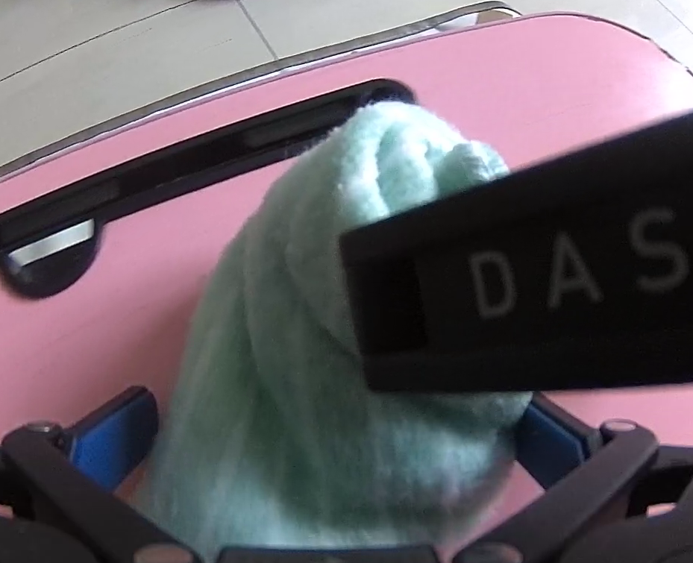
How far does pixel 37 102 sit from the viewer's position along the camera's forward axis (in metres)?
0.547

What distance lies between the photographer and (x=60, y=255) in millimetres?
171

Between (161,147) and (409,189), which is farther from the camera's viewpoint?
(161,147)

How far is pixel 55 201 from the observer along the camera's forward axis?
7.08 inches

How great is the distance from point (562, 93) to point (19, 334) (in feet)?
0.726

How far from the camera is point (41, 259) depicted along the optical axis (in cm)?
17.0

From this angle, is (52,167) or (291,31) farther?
(291,31)

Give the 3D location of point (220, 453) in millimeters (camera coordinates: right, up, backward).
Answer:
(-25, -35, -107)

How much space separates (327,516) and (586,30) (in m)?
0.235

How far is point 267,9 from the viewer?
613mm

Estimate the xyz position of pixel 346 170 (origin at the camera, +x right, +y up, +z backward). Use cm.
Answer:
(0.0, 2.2, -10.8)

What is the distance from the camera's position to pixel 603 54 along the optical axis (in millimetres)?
219

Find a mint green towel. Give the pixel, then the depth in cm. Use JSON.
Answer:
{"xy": [313, 347], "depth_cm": 10.7}

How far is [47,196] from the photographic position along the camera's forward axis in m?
0.181

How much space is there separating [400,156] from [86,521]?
8.8 cm

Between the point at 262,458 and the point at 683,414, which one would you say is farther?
the point at 683,414

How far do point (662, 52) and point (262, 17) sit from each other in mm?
500

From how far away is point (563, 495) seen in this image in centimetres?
7.5
